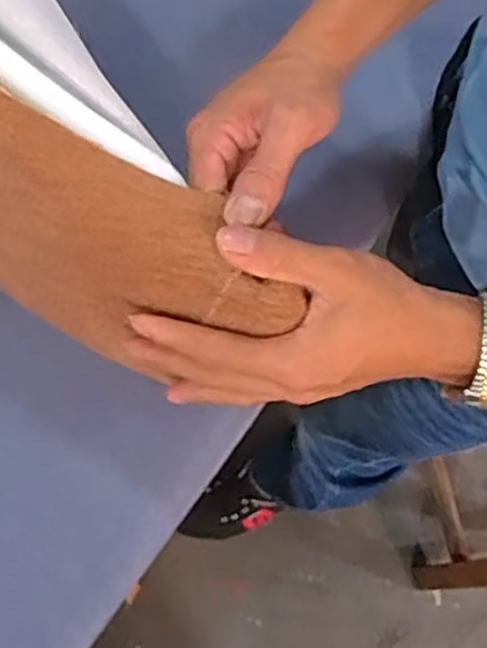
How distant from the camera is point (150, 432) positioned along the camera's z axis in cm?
51.9

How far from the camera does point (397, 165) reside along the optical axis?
58.6cm

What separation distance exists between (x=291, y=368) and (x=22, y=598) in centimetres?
25.3

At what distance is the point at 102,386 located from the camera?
52.0cm

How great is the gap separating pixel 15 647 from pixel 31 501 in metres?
0.083

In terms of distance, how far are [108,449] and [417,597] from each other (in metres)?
0.854

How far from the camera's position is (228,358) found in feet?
1.205

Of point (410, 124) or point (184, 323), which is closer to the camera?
point (184, 323)

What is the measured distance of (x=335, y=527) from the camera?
1248 millimetres

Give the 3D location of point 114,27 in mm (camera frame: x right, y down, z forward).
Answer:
(-111, -256, 590)

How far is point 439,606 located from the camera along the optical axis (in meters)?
1.218

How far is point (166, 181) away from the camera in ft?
1.149

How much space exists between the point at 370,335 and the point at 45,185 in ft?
0.557

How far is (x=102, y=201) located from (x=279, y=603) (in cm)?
101.4

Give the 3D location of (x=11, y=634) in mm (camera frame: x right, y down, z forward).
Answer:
(-146, 188, 478)

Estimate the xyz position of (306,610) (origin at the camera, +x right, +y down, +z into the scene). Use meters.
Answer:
(0.090, 0.427, 1.224)

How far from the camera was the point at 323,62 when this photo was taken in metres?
0.372

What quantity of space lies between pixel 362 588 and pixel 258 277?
3.241ft

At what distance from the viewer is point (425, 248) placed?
604 mm
